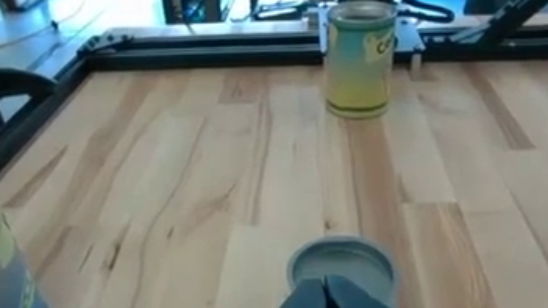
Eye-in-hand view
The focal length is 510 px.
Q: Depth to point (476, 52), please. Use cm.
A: 63.7 cm
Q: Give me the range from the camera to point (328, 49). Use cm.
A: 51.8 cm
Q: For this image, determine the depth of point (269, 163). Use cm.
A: 45.7 cm
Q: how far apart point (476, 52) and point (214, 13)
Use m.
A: 1.482 m
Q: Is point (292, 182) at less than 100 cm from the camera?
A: yes
